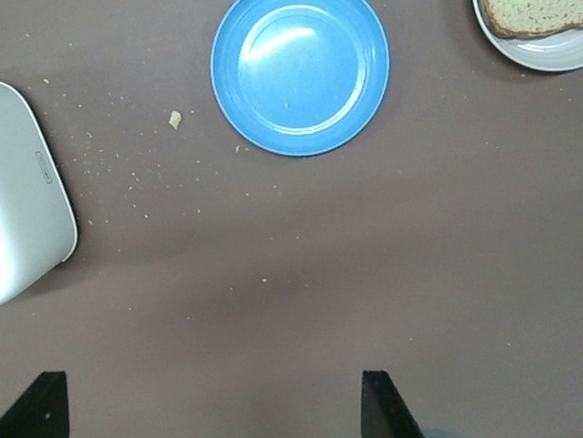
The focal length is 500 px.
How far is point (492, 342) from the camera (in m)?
0.640
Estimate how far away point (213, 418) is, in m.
0.667
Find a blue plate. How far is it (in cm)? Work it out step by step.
Pixel: (299, 64)
Edge pixels: (236, 128), (364, 0)
Apparent size = √((364 - 236)² + (128 - 0)²) = 181 px
Physical size ≈ 19.9 cm
Distance from the camera = focal length × physical size / apparent size = 500 × 19.9 / 181 = 55.0 cm
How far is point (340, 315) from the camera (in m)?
0.636
